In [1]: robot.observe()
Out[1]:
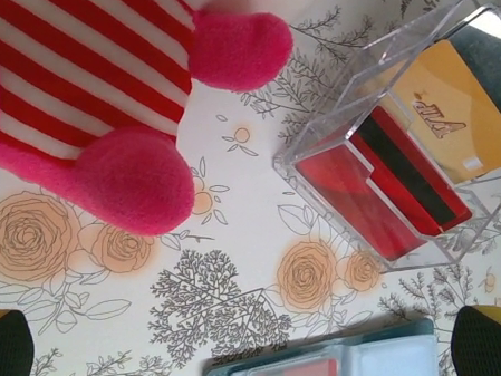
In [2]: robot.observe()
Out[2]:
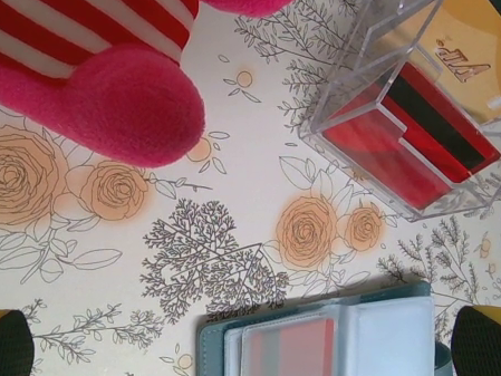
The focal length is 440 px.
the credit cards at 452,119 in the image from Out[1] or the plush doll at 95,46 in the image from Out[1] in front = plush doll
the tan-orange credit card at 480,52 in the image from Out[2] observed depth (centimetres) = 22.0
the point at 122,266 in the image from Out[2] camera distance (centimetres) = 19.2
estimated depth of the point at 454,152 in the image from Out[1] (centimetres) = 24.9
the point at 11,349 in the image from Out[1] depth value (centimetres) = 8.6
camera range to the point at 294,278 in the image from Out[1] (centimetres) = 24.9
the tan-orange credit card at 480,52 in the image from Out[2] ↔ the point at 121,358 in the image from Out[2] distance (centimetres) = 22.8
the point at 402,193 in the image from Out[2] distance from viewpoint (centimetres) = 24.7
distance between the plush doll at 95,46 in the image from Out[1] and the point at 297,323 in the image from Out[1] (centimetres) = 18.4
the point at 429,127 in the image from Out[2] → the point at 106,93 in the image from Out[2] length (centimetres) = 16.7
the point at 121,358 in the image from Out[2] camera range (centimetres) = 19.5
